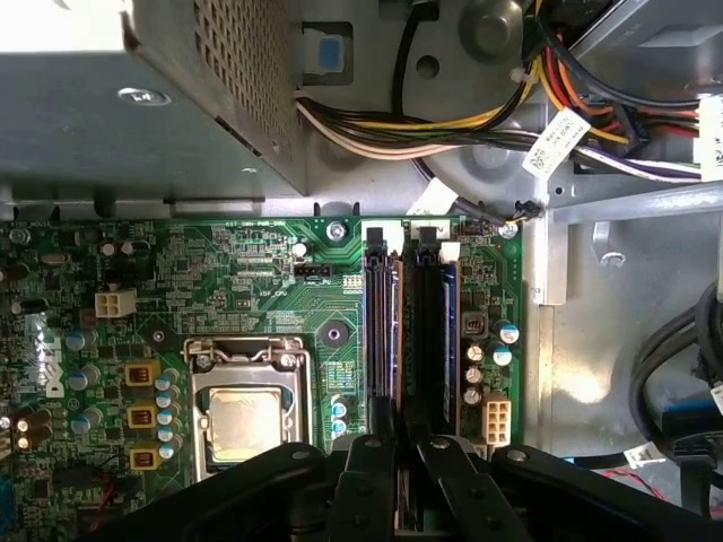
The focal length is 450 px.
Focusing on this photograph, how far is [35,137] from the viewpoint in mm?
79

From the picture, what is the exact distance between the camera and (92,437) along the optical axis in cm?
19.3

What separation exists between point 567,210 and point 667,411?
114mm

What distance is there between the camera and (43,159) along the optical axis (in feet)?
0.328

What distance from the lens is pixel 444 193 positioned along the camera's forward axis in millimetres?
188

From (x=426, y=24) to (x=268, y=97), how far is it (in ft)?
0.369

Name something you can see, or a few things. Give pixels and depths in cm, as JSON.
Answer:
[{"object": "processor socket", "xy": [246, 412], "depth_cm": 18.9}, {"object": "green motherboard", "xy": [227, 260], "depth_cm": 18.8}, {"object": "power supply", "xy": [134, 103], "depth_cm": 6.0}]

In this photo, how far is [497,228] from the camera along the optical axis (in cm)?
18.9

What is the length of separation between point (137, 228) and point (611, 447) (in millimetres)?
241

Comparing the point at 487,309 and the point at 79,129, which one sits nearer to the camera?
the point at 79,129

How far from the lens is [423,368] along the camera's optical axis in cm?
17.4

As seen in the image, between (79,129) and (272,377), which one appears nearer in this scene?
(79,129)

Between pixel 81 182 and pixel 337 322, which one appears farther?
pixel 337 322

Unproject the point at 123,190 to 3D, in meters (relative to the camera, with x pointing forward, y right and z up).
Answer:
(0.157, -0.085, 0.030)

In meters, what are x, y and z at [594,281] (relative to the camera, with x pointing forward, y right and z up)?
(0.208, 0.109, -0.003)

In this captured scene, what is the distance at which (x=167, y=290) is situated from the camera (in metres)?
0.189

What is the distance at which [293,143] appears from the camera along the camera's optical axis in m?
0.156

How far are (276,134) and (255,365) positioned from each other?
0.103m
